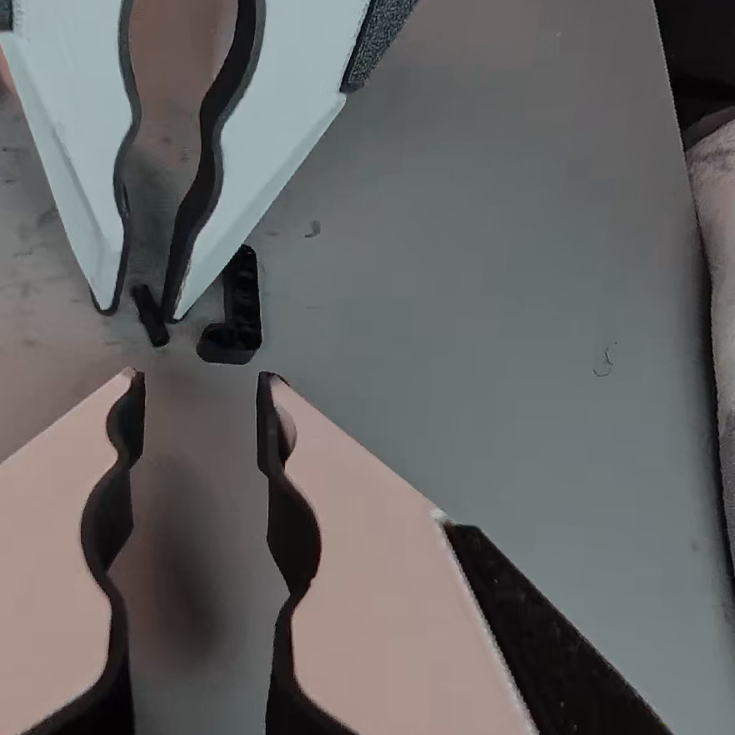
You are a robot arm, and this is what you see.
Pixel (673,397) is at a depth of 23.2 centimeters.
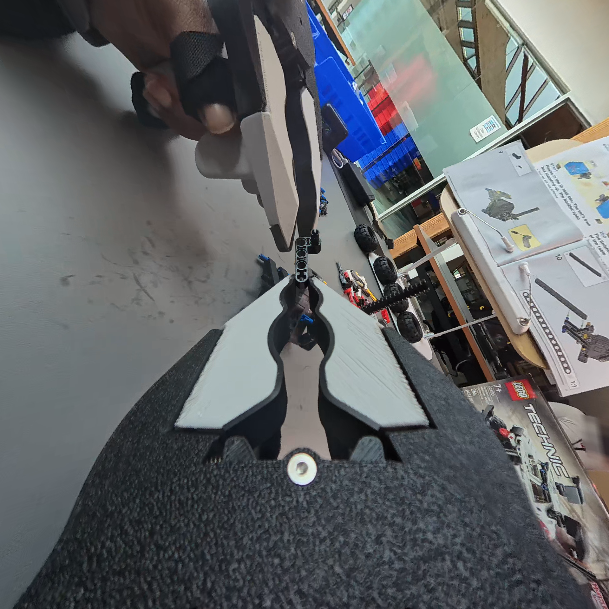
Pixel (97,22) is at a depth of 14.3 centimeters.
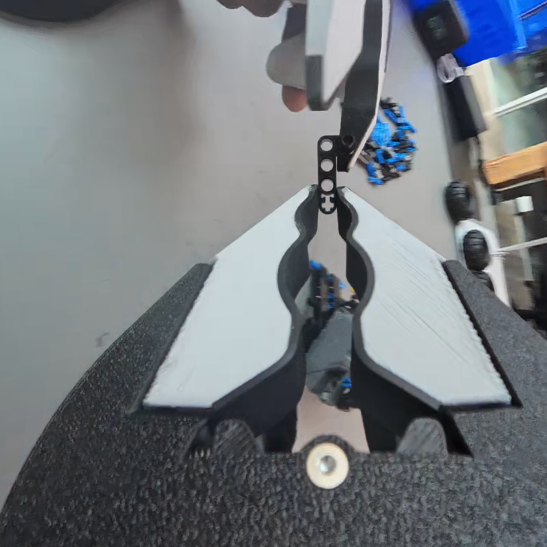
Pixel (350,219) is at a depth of 11.7 centimeters.
